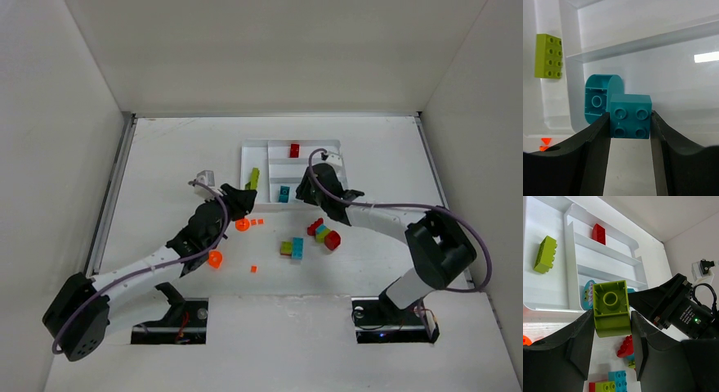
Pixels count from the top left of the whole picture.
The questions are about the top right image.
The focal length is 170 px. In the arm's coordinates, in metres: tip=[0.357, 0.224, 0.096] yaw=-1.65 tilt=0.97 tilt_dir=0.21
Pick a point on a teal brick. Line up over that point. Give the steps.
Teal brick: pixel (630, 116)
Going straight down, the gripper lands at: (630, 114)
Gap right in the image ≈ 0.008 m
Gap up in the image ≈ 0.001 m
Image right, in the arm's axes = (cos(yaw), sin(yaw)) = (cos(-1.65), sin(-1.65)) = (-0.079, -0.997)
Image up, in the arm's axes = (-sin(yaw), cos(yaw)) = (0.997, -0.079)
Move = gap right × image right + gap up × image up = 0.008 × (-0.079, -0.997) + 0.001 × (0.997, -0.079) = (0.000, -0.008) m
Goal = tip + move = (0.357, 0.224) + (0.000, -0.008) = (0.357, 0.216) m
Length of the move = √(0.000² + (-0.008)²) = 0.008 m
Already lined up (within 0.02 m)? 0.008 < 0.02, so yes
